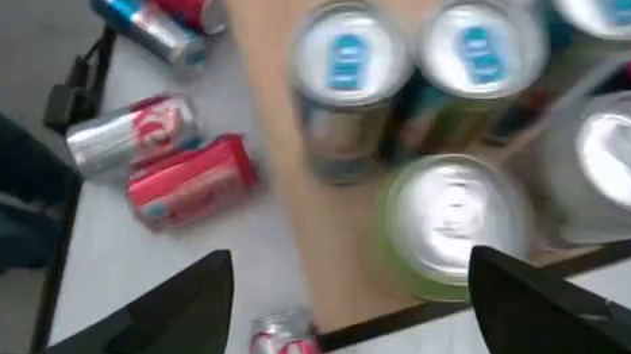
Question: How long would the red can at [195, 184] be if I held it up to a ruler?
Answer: close to 115 millimetres

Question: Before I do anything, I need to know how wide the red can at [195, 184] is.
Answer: About 62 millimetres across.

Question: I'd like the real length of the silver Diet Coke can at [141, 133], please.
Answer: 120 millimetres or so.

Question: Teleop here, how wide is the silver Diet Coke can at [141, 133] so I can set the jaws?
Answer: It measures about 56 millimetres.

